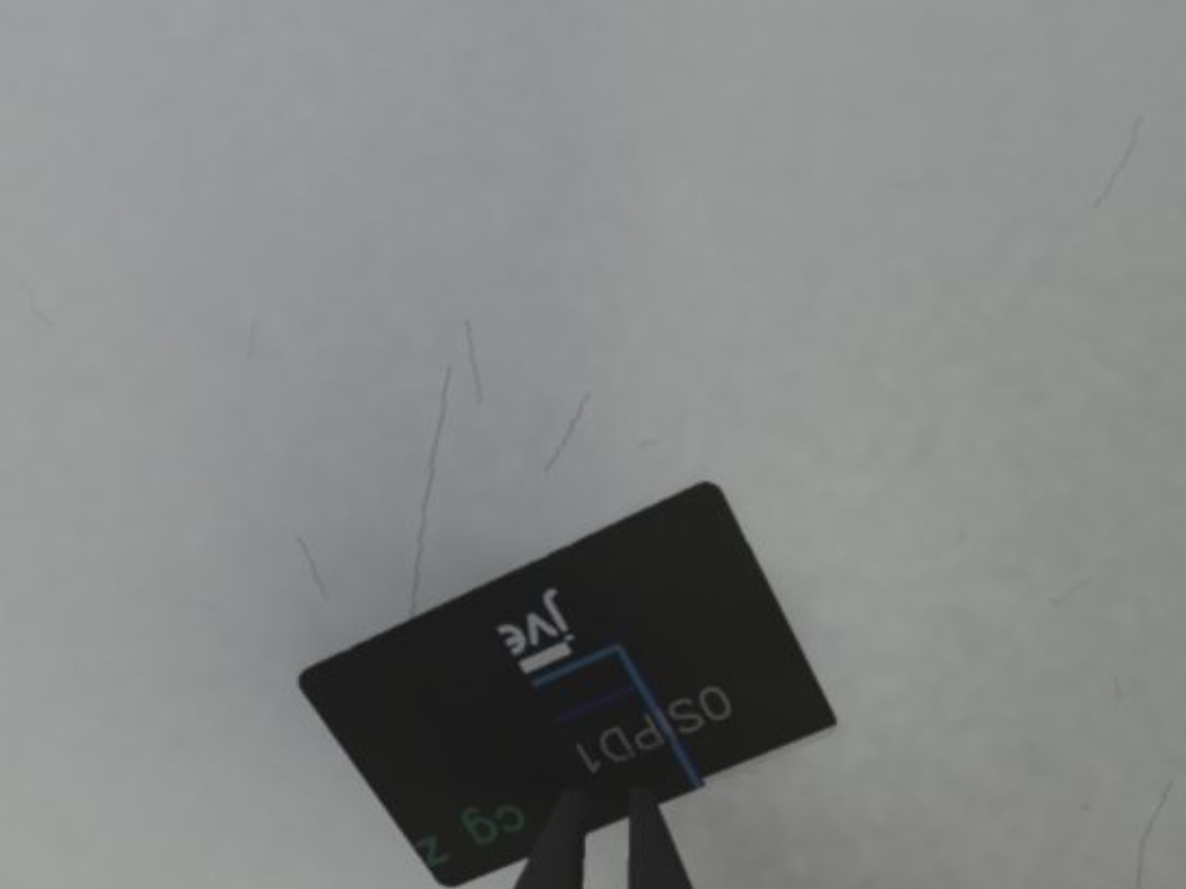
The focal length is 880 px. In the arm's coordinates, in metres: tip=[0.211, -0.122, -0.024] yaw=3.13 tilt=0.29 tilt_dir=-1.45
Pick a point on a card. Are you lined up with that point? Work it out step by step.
Card: at (575, 688)
Where the gripper would land: (618, 732)
Gap right in the image ≈ -0.007 m
Gap up in the image ≈ 0.010 m
Image right, in the arm's axes = (cos(yaw), sin(yaw)) = (cos(3.13), sin(3.13)) = (-1.000, 0.012)
Image up, in the arm's axes = (-sin(yaw), cos(yaw)) = (-0.012, -1.000)
Move = gap right × image right + gap up × image up = -0.007 × (-1.000, 0.012) + 0.010 × (-0.012, -1.000) = (0.007, -0.010) m
Target = tip + move = (0.211, -0.122) + (0.007, -0.010) = (0.218, -0.132) m
Length of the move = √(0.007² + (-0.010)²) = 0.012 m
Lined up (within 0.02 m)? 0.012 < 0.02, so yes
